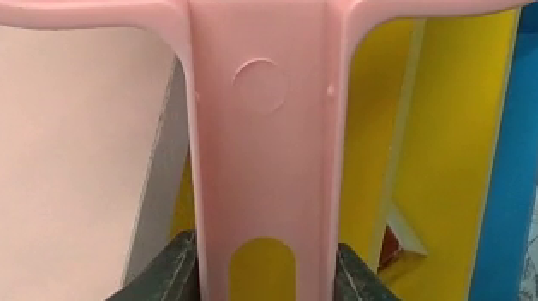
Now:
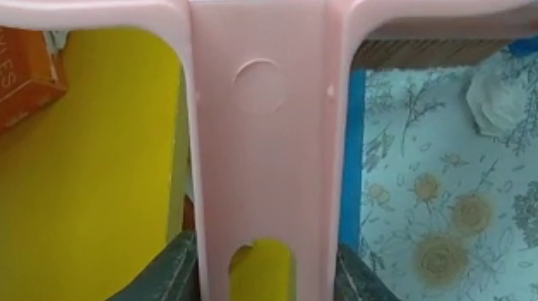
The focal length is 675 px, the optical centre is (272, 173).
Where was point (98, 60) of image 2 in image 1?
hidden
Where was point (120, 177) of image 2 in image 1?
hidden
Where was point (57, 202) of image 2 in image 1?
hidden
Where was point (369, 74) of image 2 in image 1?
out of view
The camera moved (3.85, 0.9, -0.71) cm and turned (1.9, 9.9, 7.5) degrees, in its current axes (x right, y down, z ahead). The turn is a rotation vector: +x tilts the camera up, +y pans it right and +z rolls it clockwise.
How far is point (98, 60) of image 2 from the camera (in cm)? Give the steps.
Match in image 1: hidden, so can't triangulate
Depth by eye ≈ 29.1 cm
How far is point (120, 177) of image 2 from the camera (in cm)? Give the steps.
Match in image 1: hidden, so can't triangulate
Depth by eye ≈ 27.5 cm
